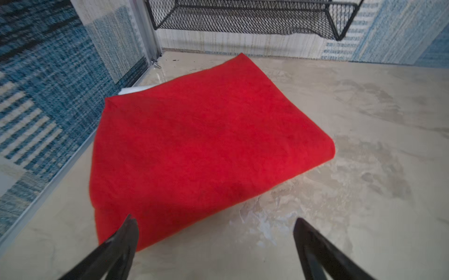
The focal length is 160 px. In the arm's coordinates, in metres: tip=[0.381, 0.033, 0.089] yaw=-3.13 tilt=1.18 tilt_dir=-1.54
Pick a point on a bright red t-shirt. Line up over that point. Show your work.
Bright red t-shirt: pixel (206, 140)
Where the gripper would land: (217, 246)
Error right in the image ≈ -0.010 m
Error up in the image ≈ 0.085 m
Image right, in the arm's axes = (cos(yaw), sin(yaw)) = (cos(-3.13), sin(-3.13)) = (-1.000, -0.012)
Image up, in the arm's axes = (-sin(yaw), cos(yaw)) = (0.012, -1.000)
Move = error right × image right + error up × image up = -0.010 × (-1.000, -0.012) + 0.085 × (0.012, -1.000) = (0.011, -0.085) m
Target = tip + move = (0.381, 0.033) + (0.011, -0.085) = (0.392, -0.052) m
Length of the move = √(0.011² + (-0.085)²) = 0.086 m
Lined up already (within 0.02 m)? 0.086 ≥ 0.02, so no
